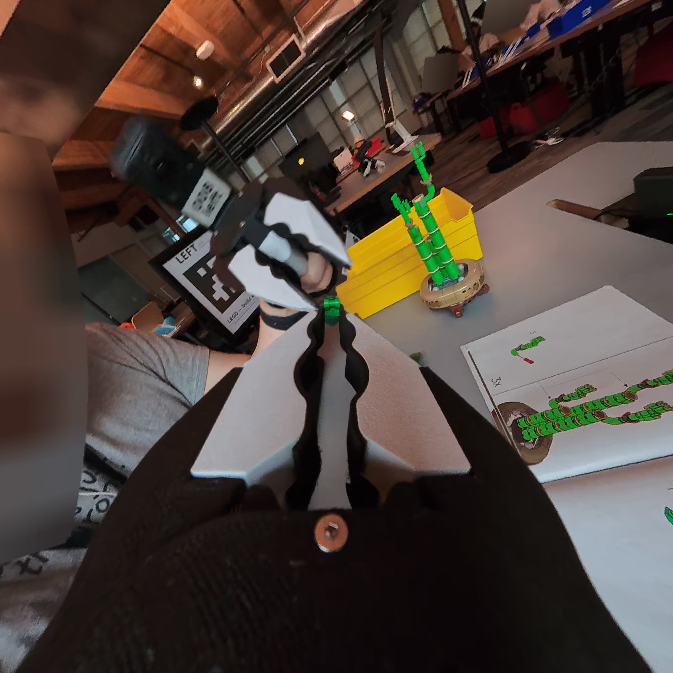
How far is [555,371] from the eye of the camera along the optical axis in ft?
0.97

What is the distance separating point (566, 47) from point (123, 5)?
3115mm

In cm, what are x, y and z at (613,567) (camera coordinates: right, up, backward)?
(17.8, -14.8, -18.1)

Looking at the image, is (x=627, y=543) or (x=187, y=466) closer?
(x=187, y=466)

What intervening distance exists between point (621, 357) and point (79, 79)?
3.68 meters

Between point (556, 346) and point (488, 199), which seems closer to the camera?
point (556, 346)

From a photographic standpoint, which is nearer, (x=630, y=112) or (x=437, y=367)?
(x=437, y=367)

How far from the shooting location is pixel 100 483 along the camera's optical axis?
32.3 centimetres

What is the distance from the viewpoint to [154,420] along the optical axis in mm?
388

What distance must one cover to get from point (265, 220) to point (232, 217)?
0.05 m

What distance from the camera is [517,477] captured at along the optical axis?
0.06 meters

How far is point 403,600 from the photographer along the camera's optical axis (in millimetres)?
43

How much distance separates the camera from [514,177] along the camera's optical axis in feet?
8.06

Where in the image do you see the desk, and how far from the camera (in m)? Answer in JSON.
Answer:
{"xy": [546, 255], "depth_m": 0.435}

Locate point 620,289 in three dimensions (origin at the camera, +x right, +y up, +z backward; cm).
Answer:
(32.4, 5.4, -32.2)

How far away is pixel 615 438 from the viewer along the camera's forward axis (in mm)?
223

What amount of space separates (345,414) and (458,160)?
4606 millimetres

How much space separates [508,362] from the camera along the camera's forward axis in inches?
13.27
